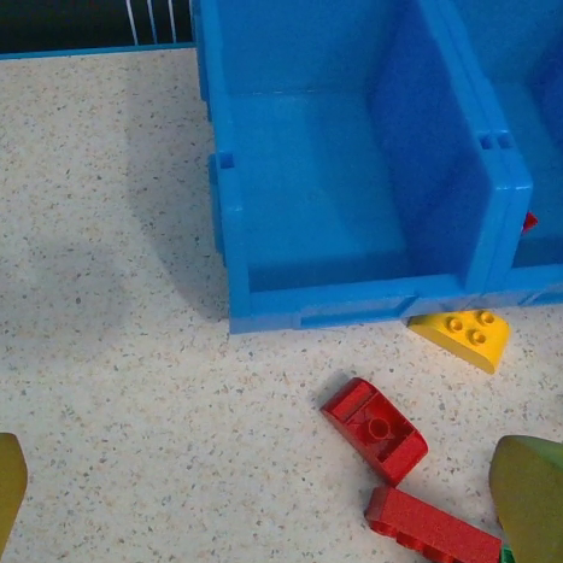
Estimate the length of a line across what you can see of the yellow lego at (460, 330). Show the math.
True size ≈ 3.0 cm
Opposite edges: (449, 351), (471, 311)
Size in pixels = √((471 - 449)² + (351 - 311)²) = 46 px
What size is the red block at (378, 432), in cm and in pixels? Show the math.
True size ≈ 6.0 cm
Opposite edges: (340, 391), (412, 467)
Size in pixels = √((412 - 340)² + (467 - 391)²) = 105 px
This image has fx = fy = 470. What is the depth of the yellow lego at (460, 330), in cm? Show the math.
Distance = focal length · true size / size in pixels = 470 · 3.0 / 46 = 30.7 cm
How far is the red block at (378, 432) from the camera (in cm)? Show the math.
Distance = focal length · true size / size in pixels = 470 · 6.0 / 105 = 26.9 cm
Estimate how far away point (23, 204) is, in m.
0.359
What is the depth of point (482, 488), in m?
0.287
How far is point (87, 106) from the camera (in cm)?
40.1
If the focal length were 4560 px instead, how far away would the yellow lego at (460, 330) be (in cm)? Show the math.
Distance = focal length · true size / size in pixels = 4560 · 3.0 / 46 = 297.4 cm
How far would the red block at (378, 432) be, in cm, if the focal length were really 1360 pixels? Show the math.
Distance = focal length · true size / size in pixels = 1360 · 6.0 / 105 = 77.7 cm
